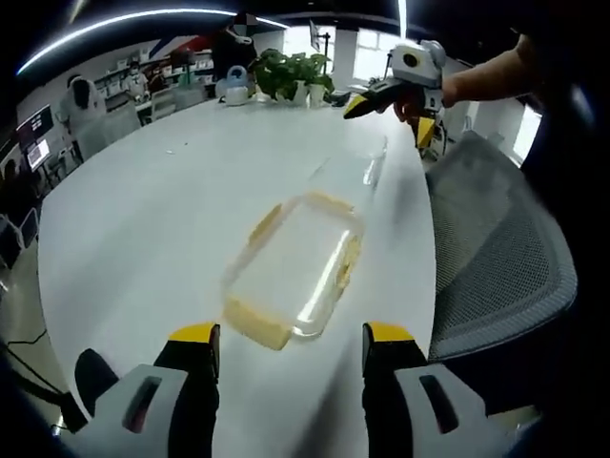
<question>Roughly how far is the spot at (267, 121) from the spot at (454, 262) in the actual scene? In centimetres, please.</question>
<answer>61.7 cm</answer>
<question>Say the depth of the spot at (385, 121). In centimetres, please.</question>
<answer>75.5 cm</answer>
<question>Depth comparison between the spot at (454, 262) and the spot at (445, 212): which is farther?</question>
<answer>the spot at (445, 212)</answer>
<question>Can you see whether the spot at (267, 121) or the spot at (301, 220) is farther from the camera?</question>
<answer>the spot at (267, 121)</answer>
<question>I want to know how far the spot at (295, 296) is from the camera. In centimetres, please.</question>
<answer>18.3 cm</answer>
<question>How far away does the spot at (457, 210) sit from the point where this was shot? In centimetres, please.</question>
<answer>28.2 cm</answer>
